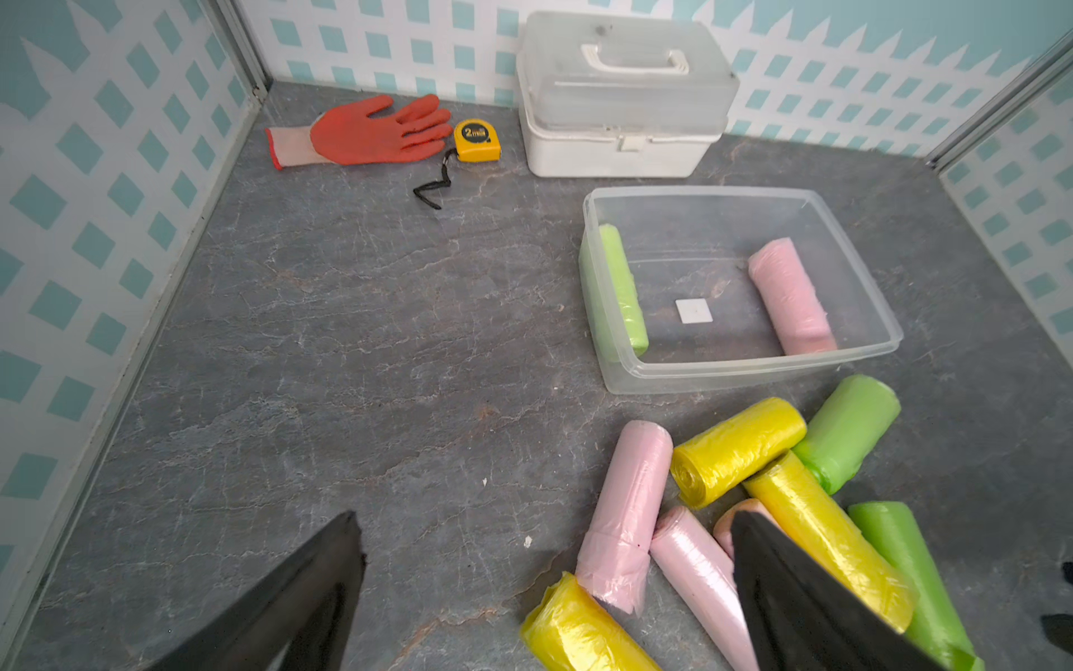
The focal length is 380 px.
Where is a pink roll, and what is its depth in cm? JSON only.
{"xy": [612, 560], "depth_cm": 27.8}
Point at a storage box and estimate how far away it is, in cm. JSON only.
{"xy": [691, 231], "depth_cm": 45.8}
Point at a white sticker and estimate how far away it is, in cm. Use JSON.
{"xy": [694, 313], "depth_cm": 45.0}
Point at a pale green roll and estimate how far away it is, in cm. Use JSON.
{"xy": [851, 423], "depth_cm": 37.3}
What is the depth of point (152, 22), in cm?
39.9
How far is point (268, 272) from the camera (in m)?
0.40
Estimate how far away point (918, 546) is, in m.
0.32
